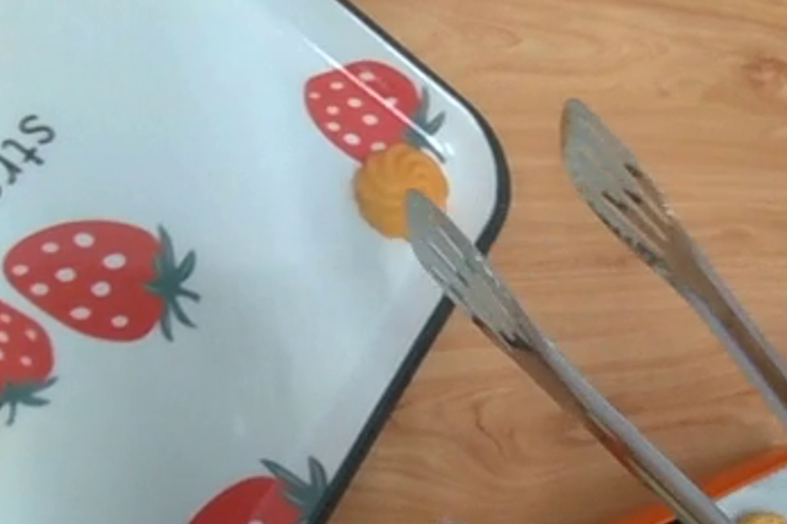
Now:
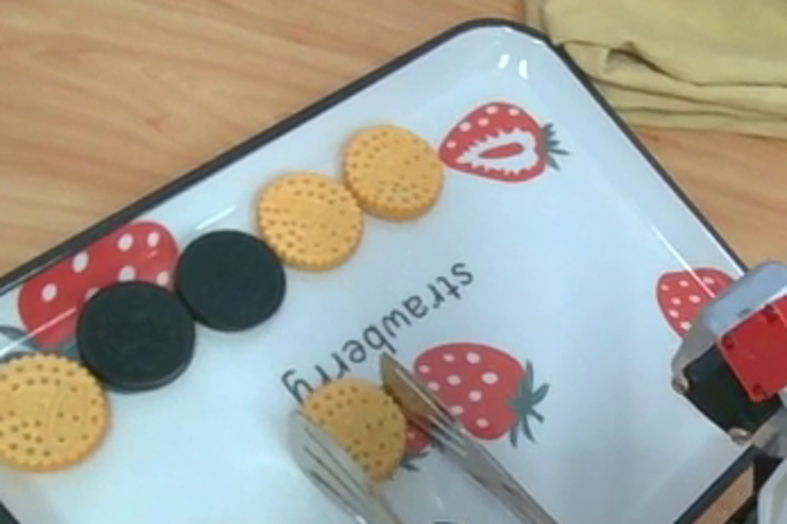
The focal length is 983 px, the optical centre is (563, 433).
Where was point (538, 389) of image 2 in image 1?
[183, 260]
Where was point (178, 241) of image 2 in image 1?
out of view
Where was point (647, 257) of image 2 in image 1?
[282, 60]
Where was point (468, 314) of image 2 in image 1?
[60, 183]
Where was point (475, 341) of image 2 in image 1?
[80, 217]
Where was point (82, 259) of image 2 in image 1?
out of view
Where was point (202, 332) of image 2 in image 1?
out of view
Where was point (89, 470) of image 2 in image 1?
out of view
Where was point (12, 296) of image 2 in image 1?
out of view
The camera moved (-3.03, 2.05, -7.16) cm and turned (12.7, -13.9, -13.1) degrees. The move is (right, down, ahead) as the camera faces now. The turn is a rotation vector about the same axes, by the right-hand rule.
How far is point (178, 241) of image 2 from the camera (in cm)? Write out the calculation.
Match in image 1: out of view, so can't triangulate
Estimated depth ~ 42.9 cm
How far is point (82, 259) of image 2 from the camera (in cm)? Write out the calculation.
Match in image 1: out of view, so can't triangulate
Estimated depth ~ 41.1 cm
